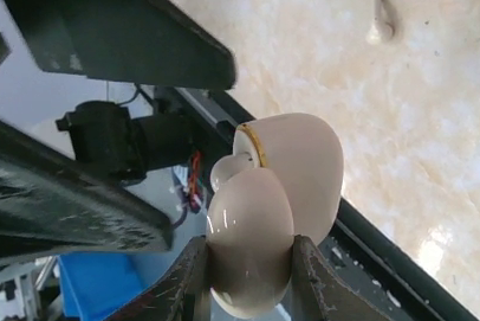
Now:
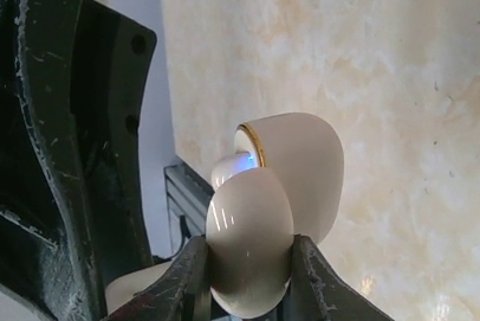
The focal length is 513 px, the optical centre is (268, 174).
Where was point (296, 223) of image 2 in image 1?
moved
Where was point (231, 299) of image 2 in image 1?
moved
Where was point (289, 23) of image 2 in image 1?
out of view
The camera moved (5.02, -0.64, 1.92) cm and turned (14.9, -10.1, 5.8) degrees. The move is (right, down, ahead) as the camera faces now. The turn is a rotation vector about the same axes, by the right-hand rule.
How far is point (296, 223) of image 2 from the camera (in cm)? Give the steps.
Same point in image 1: it moved, so can't triangulate
Depth by eye ≈ 14.0 cm
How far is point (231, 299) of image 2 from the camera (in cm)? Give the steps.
Same point in image 1: it moved, so can't triangulate
Depth by eye ≈ 13.2 cm
